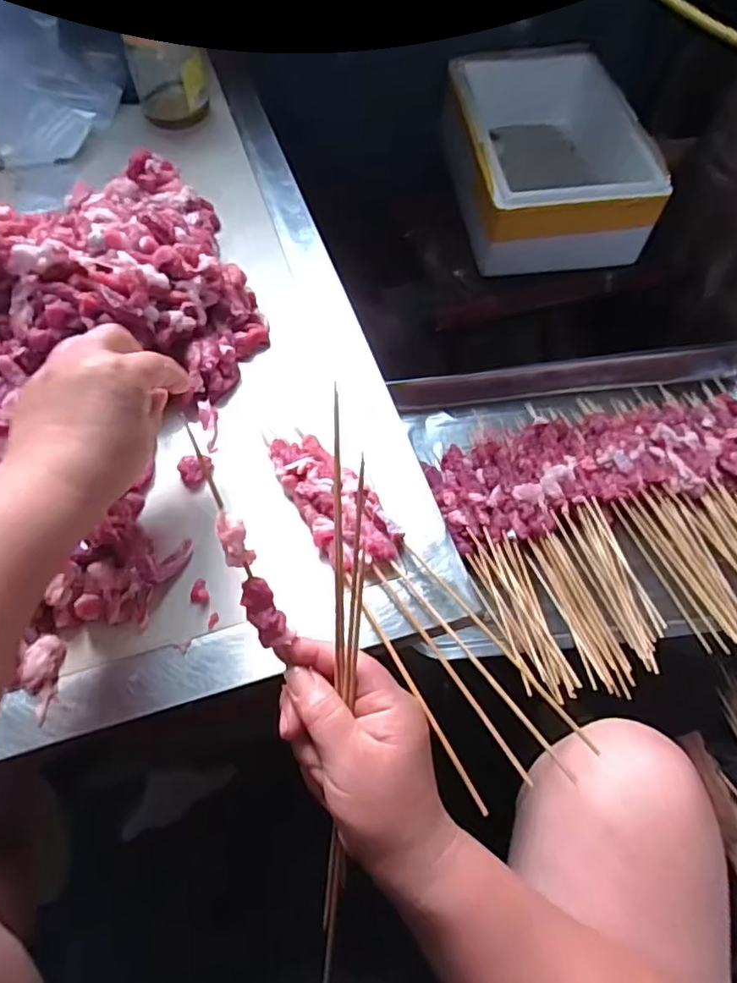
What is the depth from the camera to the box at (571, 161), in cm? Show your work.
Opposite edges: (448, 166), (668, 168)
Actual size across the view ~ 32.0 cm
Apparent size = sqrt((668 - 448)**2 + (168 - 166)**2) = 220 px
Focal length ~ 580 px
Distance from the camera = focal length * actual size / apparent size = 580 * 32.0 / 220 = 84.4 cm
